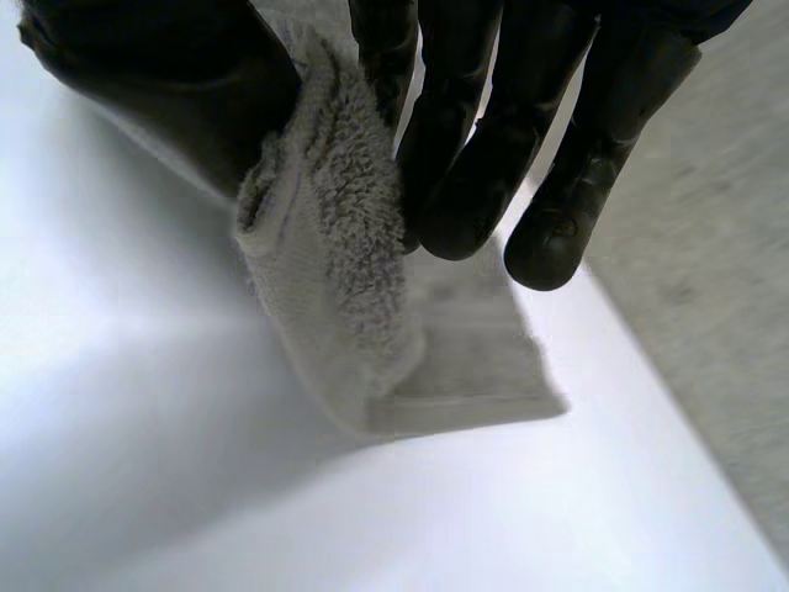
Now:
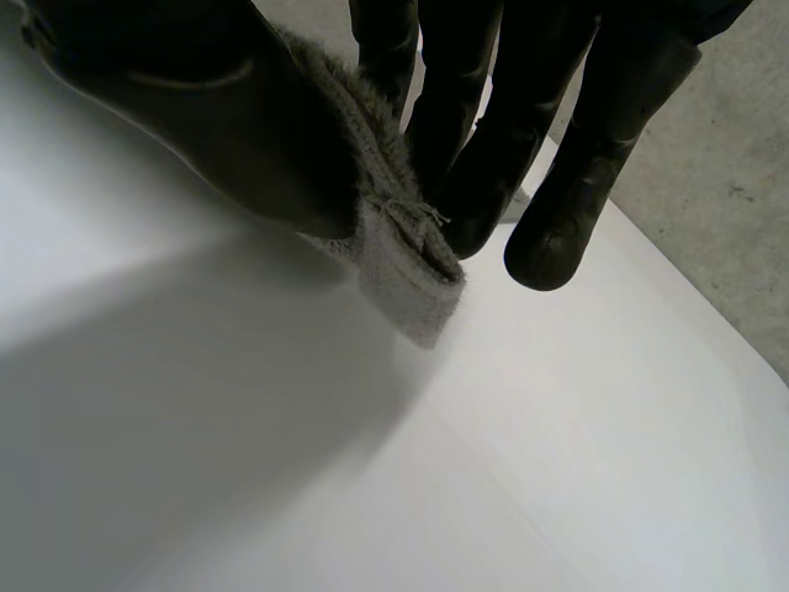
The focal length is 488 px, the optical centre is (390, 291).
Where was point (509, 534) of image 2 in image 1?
out of view
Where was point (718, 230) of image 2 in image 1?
out of view
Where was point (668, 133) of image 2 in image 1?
[762, 362]
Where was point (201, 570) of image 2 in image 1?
out of view
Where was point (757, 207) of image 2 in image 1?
out of view
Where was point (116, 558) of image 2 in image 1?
out of view
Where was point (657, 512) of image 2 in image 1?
out of view
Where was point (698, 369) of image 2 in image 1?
out of view
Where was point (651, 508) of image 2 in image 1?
out of view
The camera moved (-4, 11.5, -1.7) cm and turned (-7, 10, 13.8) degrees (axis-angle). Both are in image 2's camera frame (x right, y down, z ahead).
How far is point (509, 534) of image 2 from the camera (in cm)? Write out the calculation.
Same point in image 1: out of view, so can't triangulate
Estimated depth: about 17.5 cm
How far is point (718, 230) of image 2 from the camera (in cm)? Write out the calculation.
Same point in image 1: out of view, so can't triangulate
Estimated depth: about 58.9 cm
